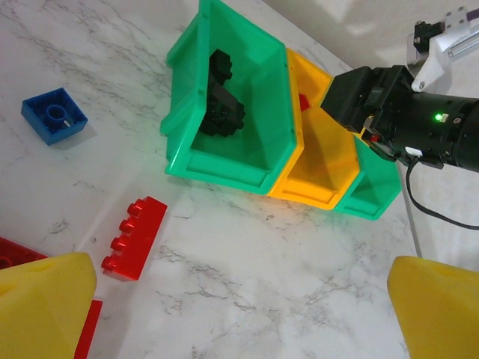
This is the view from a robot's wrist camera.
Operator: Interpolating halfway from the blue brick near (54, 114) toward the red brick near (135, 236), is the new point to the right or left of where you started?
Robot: right
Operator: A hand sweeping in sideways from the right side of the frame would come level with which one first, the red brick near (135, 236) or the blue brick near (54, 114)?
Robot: the red brick
